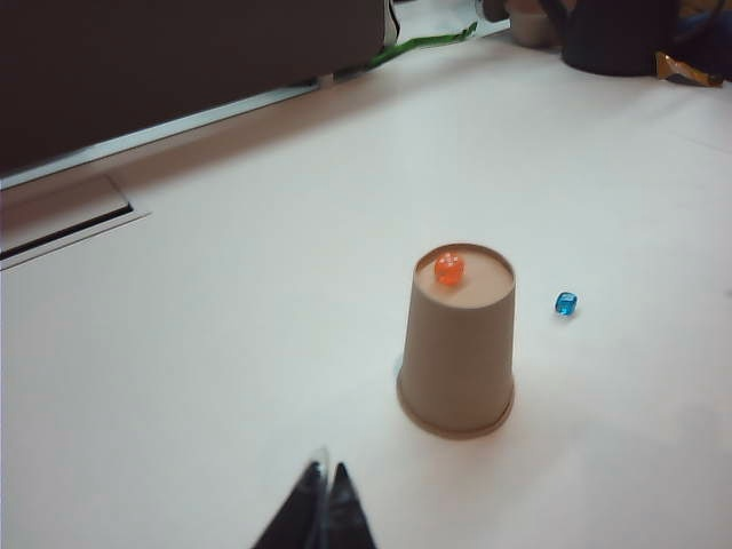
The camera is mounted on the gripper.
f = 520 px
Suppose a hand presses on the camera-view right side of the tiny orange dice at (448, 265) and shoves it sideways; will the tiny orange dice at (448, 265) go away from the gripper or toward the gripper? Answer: toward the gripper
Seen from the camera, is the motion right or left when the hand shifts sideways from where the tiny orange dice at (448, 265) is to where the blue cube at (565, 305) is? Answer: right
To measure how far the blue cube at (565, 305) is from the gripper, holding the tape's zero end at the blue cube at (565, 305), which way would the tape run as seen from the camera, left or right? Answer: left
